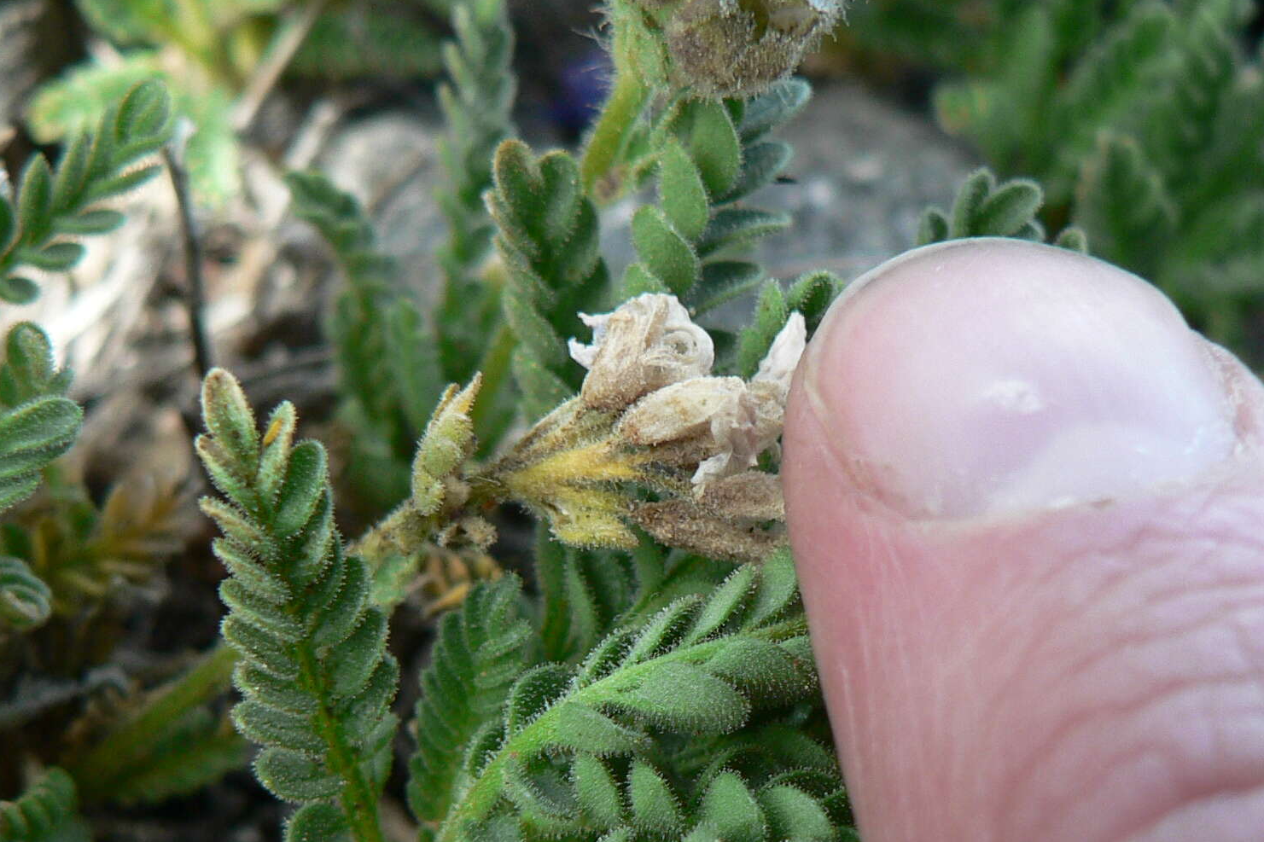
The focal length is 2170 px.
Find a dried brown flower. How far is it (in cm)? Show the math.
Position in the image: (659, 440)
Edge pixels: (499, 486), (788, 401)
Size in the image = sqrt((788 - 499)**2 + (486 - 401)**2) = 301 px
Real size ~ 1.1 cm
Distance from the camera = focal length * real size / size in the image = 2170 * 1.1 / 301 = 7.9 cm
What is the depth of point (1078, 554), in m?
0.07
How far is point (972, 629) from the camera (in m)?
0.07
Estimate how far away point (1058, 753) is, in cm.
7.0
